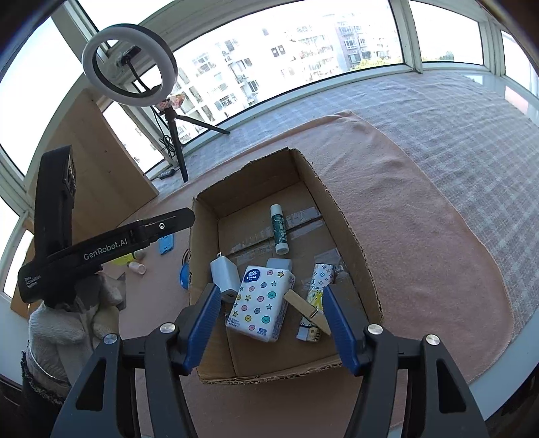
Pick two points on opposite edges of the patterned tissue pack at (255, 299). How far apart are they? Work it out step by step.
Real size ≈ 5.4 cm
Edges: (237, 293), (286, 309)
Apparent size = √((286 − 237)² + (309 − 293)²) = 52 px
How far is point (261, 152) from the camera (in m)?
0.411
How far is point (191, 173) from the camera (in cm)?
50.4
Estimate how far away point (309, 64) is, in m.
0.464
